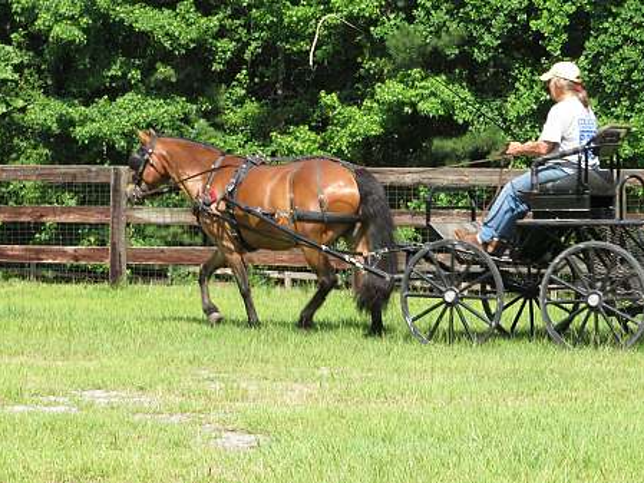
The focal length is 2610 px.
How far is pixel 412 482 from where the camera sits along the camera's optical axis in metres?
10.7

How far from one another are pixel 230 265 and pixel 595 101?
15.4m

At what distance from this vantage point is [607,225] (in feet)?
62.5

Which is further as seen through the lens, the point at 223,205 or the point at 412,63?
the point at 412,63

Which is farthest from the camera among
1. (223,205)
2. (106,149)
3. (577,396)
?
(106,149)

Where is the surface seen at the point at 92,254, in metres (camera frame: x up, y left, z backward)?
(-0.16, 2.87, -32.55)

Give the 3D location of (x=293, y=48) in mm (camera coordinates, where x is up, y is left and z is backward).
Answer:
(3300, 489, -44405)

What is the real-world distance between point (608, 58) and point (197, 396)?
23530mm

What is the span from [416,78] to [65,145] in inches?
349

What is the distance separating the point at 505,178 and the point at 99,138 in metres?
15.8

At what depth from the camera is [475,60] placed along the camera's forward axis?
138 ft

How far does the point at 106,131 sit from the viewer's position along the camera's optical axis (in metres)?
42.3

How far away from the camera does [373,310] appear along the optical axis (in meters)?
21.1

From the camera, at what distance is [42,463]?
11.5 m

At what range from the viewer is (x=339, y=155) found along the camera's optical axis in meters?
42.4

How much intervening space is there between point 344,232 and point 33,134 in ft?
82.9

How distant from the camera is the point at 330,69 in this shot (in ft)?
155

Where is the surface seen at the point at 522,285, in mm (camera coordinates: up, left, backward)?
(-351, -1585, -20569)

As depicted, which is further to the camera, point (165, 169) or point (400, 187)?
point (400, 187)

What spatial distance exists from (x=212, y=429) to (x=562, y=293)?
1603 cm

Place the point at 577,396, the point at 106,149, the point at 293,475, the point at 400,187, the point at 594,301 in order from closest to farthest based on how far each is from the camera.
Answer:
the point at 293,475, the point at 577,396, the point at 594,301, the point at 400,187, the point at 106,149

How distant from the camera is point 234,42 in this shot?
45619 millimetres

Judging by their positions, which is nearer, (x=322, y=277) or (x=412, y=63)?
(x=322, y=277)
